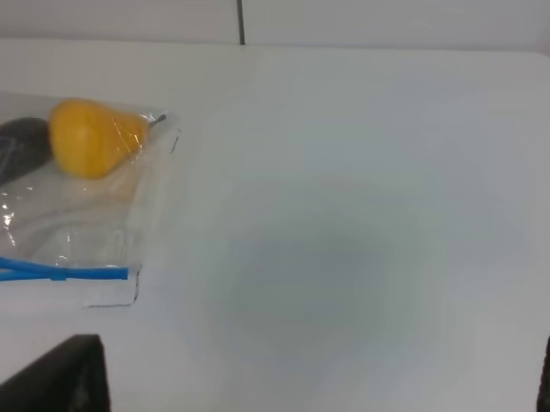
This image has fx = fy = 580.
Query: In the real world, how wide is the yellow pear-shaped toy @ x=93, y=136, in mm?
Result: Just about 77 mm.
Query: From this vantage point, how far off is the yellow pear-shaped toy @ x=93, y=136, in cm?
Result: That's 49.5 cm.
